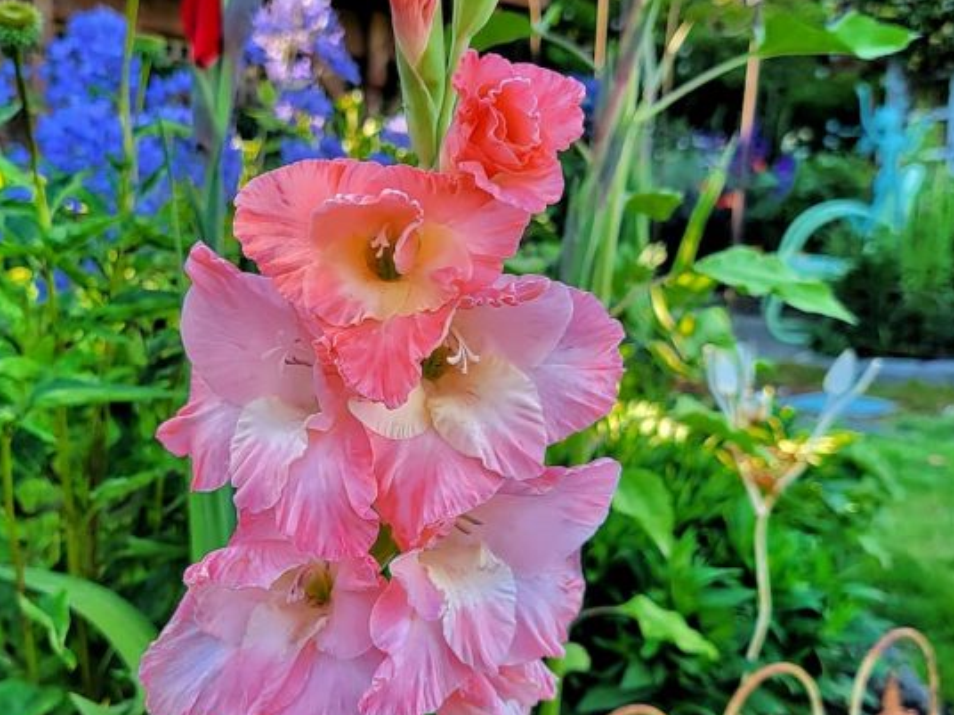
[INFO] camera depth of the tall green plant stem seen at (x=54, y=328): 115.0 centimeters
